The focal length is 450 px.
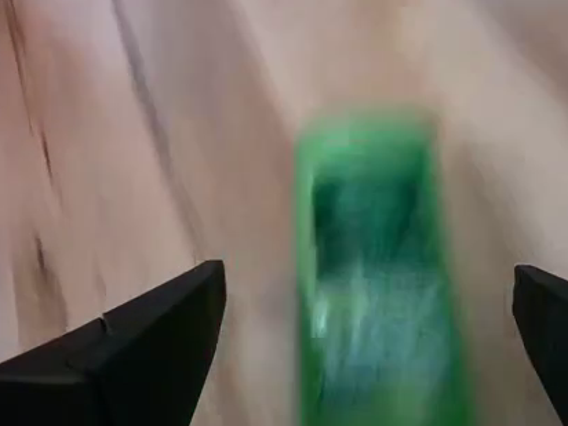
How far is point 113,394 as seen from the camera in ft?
0.21

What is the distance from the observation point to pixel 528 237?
0.557 feet

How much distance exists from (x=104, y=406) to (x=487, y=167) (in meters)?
0.17

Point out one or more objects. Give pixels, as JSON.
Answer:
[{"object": "bottle", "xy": [375, 280]}]

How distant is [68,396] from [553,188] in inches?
7.41

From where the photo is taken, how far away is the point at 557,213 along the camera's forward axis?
6.79 inches

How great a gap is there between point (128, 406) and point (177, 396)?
17mm

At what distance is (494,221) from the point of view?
176mm

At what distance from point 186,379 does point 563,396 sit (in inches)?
2.94

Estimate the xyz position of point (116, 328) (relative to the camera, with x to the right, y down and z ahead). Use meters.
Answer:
(-0.027, 0.019, 0.075)

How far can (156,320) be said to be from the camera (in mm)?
77

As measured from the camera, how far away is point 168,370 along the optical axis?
8.0 cm

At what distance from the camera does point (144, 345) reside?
7.2cm

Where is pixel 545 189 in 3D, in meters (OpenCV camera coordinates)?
(0.111, -0.010, 0.178)

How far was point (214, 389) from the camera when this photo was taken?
6.57 inches
